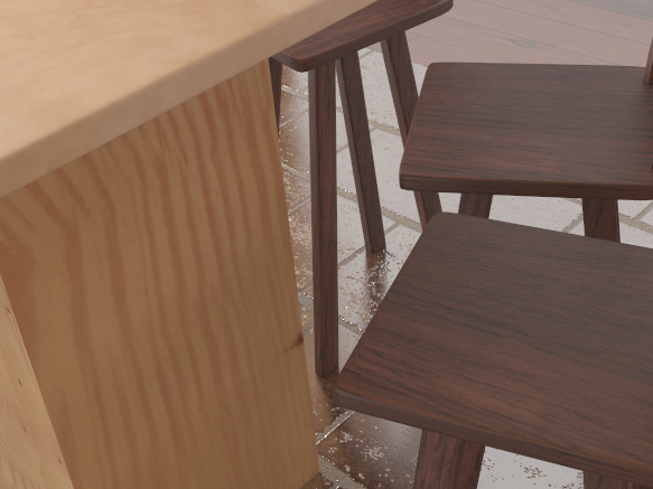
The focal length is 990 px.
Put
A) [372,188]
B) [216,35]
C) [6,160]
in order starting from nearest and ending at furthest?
[6,160] → [216,35] → [372,188]

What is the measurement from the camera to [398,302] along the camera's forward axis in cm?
131

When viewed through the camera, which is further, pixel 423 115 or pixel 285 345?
pixel 285 345

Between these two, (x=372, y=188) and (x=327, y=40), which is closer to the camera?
(x=327, y=40)

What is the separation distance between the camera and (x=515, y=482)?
2130mm

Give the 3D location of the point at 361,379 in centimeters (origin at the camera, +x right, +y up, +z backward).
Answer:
(4, -16, -120)

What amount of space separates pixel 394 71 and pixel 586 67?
1.66 feet

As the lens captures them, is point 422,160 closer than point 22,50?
No

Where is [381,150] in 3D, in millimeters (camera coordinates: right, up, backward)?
(178, 307, -3245)

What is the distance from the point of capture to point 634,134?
159 cm

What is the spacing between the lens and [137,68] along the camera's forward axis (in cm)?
102

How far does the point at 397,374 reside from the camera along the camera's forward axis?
3.95 feet

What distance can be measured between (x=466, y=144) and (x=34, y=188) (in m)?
0.68

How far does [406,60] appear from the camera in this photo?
2186 millimetres

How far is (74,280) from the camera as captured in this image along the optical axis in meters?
1.47

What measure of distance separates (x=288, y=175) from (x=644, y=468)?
220 centimetres

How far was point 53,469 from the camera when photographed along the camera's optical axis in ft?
5.49

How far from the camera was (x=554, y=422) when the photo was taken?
1.12 m

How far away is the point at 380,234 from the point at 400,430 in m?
0.68

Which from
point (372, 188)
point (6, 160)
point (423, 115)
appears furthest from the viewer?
point (372, 188)

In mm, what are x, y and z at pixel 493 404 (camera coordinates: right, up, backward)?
(191, -183, -1153)

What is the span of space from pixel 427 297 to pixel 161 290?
50 cm

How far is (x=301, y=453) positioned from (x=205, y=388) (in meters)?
0.40
